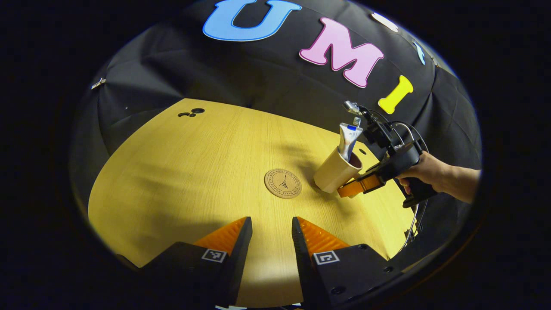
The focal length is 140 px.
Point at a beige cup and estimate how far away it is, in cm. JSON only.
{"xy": [337, 170], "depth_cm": 27.1}
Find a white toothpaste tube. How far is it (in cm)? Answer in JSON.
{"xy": [351, 131], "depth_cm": 24.3}
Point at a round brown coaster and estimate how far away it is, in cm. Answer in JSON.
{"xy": [282, 182], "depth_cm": 30.4}
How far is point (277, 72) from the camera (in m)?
0.425
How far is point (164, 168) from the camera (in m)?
0.220
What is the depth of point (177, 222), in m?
0.156
